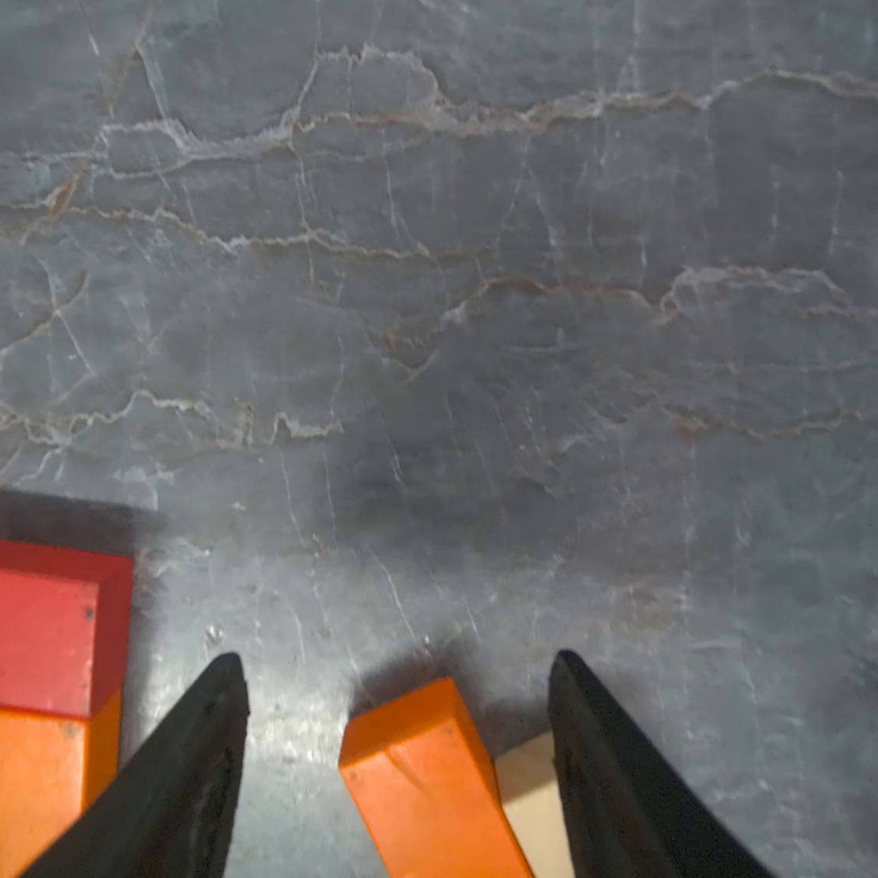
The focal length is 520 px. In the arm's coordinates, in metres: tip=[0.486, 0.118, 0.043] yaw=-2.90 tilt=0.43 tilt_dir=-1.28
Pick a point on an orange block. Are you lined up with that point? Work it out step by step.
Orange block: at (413, 757)
Spot straight below the gripper: (404, 614)
Error right in the image: about 0.003 m
Error up in the image: about -0.023 m
Image right, in the arm's axes = (cos(yaw), sin(yaw)) = (cos(-2.90), sin(-2.90)) = (-0.971, -0.239)
Image up, in the arm's axes = (-sin(yaw), cos(yaw)) = (0.239, -0.971)
Move = error right * image right + error up * image up = 0.003 * (-0.971, -0.239) + (-0.023) * (0.239, -0.971) = (-0.008, 0.022) m
Target = tip + move = (0.486, 0.118) + (-0.008, 0.022) = (0.478, 0.140) m
Distance to move = sqrt((-0.008)^2 + 0.022^2) = 0.023 m
Lined up (within 0.02 m)? 0.023 >= 0.02, so no
